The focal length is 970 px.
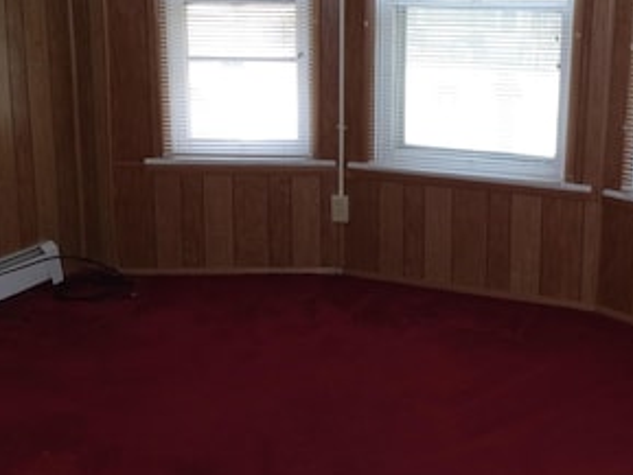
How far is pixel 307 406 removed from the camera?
3.33 meters

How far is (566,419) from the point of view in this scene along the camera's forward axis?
3.20 meters

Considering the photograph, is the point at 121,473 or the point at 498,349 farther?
the point at 498,349

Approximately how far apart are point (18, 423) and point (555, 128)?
2.35m

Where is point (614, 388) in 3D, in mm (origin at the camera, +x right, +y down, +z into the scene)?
(1053, 533, 3410)

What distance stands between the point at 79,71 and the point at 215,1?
28.1 inches

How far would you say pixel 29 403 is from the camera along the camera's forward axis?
3.40 m

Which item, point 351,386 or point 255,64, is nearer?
point 351,386

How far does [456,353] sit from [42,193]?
2.02 meters

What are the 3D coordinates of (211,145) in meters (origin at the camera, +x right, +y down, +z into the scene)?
(-0.48, -0.43, 4.53)

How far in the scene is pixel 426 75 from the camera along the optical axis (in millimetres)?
4236

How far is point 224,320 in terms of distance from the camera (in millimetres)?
4088

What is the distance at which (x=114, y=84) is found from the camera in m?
4.48

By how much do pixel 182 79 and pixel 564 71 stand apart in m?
1.72

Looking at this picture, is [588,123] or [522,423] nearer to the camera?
[522,423]

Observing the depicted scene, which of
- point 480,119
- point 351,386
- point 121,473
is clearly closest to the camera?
point 121,473

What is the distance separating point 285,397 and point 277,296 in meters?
1.01

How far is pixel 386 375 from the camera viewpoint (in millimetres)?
3554

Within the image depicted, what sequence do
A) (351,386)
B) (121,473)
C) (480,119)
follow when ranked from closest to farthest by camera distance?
1. (121,473)
2. (351,386)
3. (480,119)

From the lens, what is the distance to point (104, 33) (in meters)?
4.40

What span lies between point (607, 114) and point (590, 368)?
1053 millimetres

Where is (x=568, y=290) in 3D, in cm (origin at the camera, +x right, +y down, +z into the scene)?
(109, 23, 416)

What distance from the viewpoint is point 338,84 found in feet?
14.4
